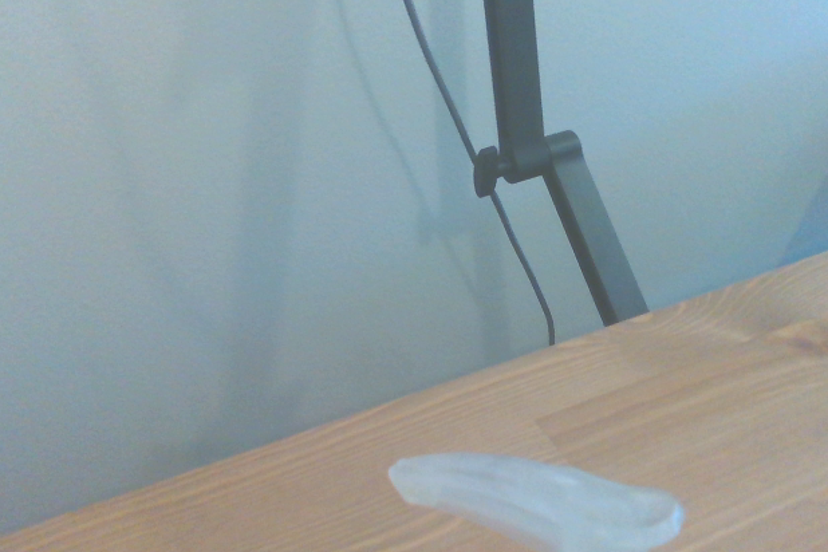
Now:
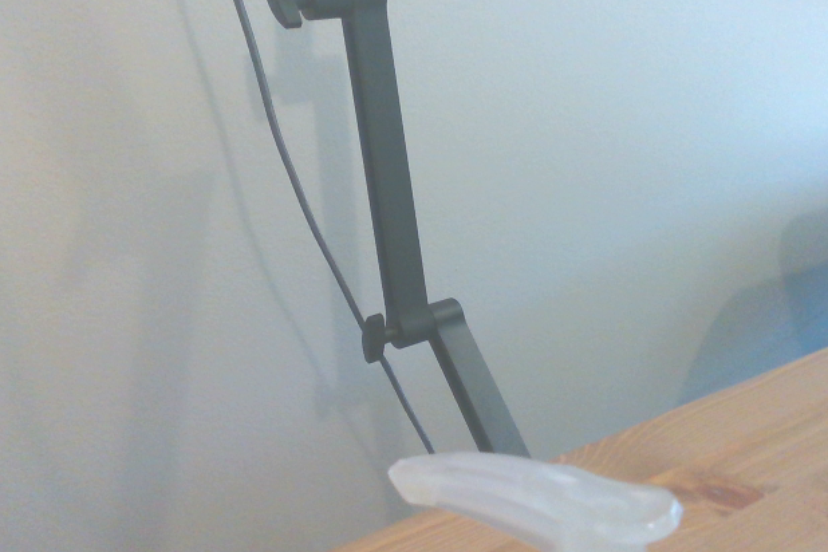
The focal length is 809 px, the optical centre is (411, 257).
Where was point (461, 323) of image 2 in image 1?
[578, 158]
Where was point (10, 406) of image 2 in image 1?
[128, 222]
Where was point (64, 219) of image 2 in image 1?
[170, 35]
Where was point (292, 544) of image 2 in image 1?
[394, 360]
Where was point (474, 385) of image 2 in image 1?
[589, 223]
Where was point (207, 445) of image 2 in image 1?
[313, 266]
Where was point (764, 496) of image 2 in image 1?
out of view
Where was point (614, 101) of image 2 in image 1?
out of view
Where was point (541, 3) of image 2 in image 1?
out of view
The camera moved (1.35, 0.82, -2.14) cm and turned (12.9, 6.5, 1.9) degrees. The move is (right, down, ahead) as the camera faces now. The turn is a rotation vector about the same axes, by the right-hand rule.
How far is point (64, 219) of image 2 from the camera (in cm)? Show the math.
Match in image 1: (170, 35)
Lens distortion: small
Without the rotation = (170, 35) rotated by (-12.9, -6.5, -1.9) degrees = (72, 227)
Parallax in x = 72 − 64 = 8 px, too small to triangulate
Depth by eye ≈ 58.5 cm
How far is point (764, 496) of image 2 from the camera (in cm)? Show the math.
Match in image 1: out of view, so can't triangulate
Depth by eye ≈ 43.5 cm
